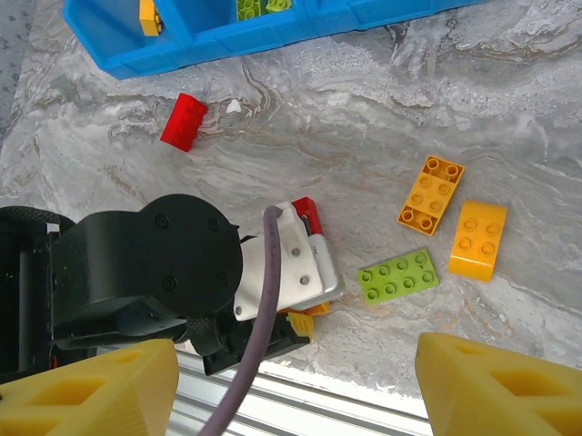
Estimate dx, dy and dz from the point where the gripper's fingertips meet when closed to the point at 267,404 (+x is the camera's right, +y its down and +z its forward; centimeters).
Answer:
(-2.5, 14.6, 25.0)

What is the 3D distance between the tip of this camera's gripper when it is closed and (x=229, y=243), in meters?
0.09

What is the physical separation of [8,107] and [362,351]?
0.79 meters

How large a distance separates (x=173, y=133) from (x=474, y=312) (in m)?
0.36

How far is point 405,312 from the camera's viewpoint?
305 mm

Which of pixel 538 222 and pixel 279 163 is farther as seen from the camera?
pixel 279 163

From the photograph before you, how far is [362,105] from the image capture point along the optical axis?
35.7 centimetres

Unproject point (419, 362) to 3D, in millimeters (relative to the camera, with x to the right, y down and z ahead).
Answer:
(34, 38, 93)

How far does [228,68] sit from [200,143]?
0.334 ft

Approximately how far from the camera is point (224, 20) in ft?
1.45

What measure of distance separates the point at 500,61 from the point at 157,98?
1.359 ft

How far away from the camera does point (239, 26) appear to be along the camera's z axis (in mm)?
372

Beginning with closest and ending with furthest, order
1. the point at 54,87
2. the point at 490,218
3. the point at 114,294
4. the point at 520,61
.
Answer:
the point at 114,294 < the point at 490,218 < the point at 520,61 < the point at 54,87

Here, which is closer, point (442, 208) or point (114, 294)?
point (114, 294)

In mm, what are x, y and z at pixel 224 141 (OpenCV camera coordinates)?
(-82, -93, 426)

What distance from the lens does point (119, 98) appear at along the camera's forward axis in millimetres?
529

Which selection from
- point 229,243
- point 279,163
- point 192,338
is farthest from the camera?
point 279,163

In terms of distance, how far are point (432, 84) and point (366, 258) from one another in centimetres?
17.4

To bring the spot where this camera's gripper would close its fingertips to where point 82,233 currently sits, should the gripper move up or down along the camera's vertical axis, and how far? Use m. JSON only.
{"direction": "up", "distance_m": 0.029}

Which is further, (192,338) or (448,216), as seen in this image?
(448,216)

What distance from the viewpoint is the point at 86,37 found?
44.1 centimetres

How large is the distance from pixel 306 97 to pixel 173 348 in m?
0.34

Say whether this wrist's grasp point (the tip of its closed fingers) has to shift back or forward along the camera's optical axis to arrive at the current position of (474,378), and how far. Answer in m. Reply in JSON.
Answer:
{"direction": "back", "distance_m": 0.027}

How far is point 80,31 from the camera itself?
43.4cm

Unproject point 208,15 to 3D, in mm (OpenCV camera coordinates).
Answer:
(-99, -240, 417)

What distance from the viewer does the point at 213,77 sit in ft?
1.49

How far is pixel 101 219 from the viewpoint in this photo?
13.8cm
